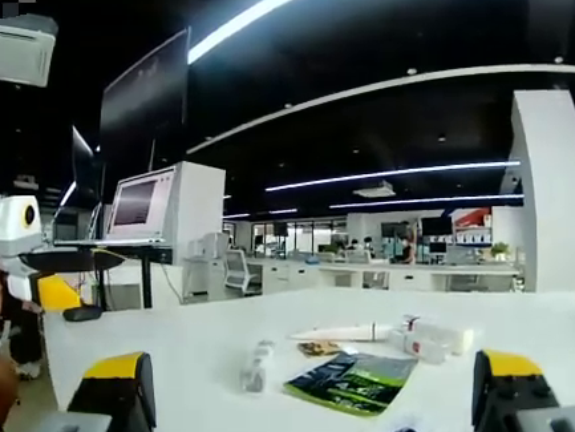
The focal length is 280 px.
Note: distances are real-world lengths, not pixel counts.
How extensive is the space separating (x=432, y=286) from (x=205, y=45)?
2.886 metres

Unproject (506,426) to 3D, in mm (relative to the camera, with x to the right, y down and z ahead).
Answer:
(67, 65, 47)

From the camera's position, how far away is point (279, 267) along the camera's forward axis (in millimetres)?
3214

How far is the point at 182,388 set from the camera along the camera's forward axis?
0.888 ft

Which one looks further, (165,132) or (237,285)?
(237,285)

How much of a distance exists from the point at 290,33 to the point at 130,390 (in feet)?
9.169

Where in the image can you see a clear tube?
(256, 364)

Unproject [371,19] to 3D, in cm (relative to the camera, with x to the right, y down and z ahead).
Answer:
(66.7, -171.5, 189.7)

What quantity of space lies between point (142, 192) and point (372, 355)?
2.904 ft

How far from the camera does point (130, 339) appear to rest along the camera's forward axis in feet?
1.346

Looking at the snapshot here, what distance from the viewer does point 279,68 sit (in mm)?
2715

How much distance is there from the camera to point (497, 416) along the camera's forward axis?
0.053 m

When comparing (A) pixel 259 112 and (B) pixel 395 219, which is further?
(B) pixel 395 219

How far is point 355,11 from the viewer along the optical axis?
1.851m

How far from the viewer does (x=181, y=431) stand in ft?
0.607

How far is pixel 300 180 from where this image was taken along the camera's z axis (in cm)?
507.0

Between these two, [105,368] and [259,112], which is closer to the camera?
[105,368]

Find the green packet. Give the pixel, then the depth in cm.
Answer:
(353, 382), 28.6 cm

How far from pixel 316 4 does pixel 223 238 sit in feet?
11.239
